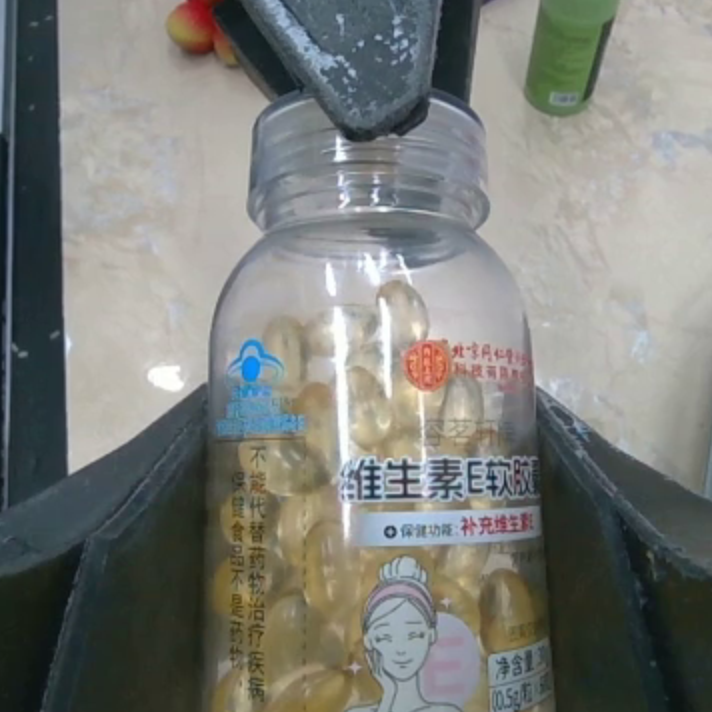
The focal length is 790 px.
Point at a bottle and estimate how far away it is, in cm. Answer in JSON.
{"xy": [379, 639], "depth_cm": 9.4}
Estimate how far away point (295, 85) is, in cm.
17.7
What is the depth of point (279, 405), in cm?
10.0
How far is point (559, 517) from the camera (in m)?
0.11
